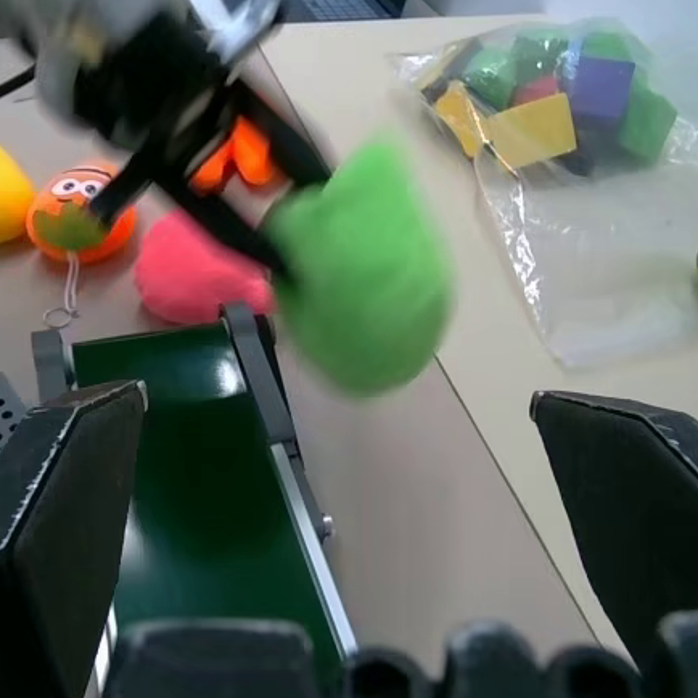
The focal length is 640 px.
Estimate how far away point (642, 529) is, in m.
0.074
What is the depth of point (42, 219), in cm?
40.4
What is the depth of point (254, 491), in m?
0.294
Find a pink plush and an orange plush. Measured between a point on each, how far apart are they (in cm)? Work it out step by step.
Pink plush: pixel (187, 275), depth ≈ 39.4 cm
Orange plush: pixel (58, 225), depth ≈ 40.7 cm
Offset across the image ≈ 9.1 cm
Depth offset = 40.7 - 39.4 = 1.3 cm
Total distance = √(offset across the image² + depth offset²) = √(9.1² + 1.3²) = 9.2 cm
